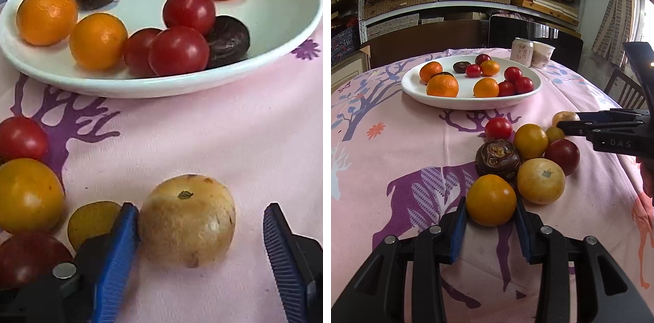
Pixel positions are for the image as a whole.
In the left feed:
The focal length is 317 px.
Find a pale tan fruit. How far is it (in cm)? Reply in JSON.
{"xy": [188, 221], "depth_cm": 10.6}
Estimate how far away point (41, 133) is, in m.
0.151
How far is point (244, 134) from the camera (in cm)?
17.0
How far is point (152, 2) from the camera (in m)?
0.250
